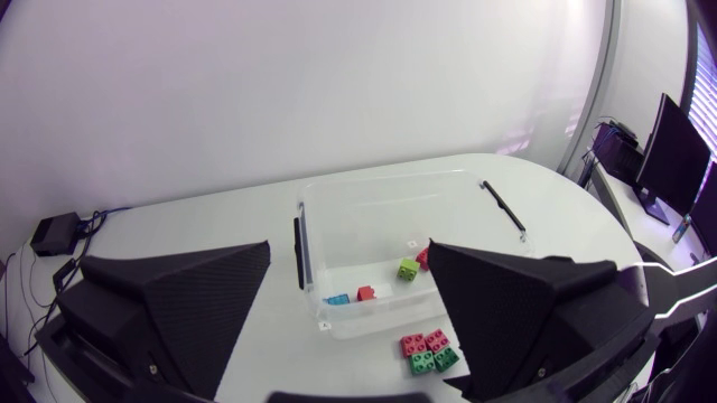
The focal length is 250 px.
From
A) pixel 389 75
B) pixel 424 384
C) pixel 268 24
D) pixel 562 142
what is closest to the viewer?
pixel 424 384

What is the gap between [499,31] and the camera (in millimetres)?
545

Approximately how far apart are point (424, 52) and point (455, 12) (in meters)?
0.142

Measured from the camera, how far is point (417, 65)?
1.822ft

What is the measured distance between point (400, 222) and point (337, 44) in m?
0.372

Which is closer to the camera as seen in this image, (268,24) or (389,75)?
(268,24)

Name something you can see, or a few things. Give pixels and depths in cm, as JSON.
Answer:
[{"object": "box", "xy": [359, 234], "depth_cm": 40.5}]

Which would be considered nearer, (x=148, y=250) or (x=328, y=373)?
(x=328, y=373)

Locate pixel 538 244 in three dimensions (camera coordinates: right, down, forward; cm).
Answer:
(45.5, 14.9, 47.0)

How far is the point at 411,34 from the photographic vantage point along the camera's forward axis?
497 millimetres

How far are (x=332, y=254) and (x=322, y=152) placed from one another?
0.290 meters

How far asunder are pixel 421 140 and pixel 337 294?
0.498m

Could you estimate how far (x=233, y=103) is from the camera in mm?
475

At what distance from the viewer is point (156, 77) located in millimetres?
369

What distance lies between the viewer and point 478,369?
5.8 centimetres

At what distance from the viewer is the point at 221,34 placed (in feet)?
1.230

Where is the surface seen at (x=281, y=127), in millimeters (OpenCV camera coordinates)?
(-149, -125, 549)

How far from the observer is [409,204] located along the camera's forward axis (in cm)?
39.5
